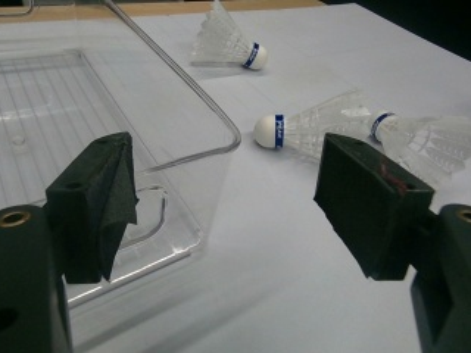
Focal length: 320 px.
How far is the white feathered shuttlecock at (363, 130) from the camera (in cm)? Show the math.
Real size ≈ 13.6 cm
Endpoints: (294, 114), (470, 156)
Size in pixels = √((470 - 294)² + (156 - 114)²) = 181 px
Distance from the camera = focal length · real size / size in pixels = 320 · 13.6 / 181 = 24.0 cm
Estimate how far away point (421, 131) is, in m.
0.222
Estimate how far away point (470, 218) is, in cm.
7.3
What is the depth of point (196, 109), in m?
0.157
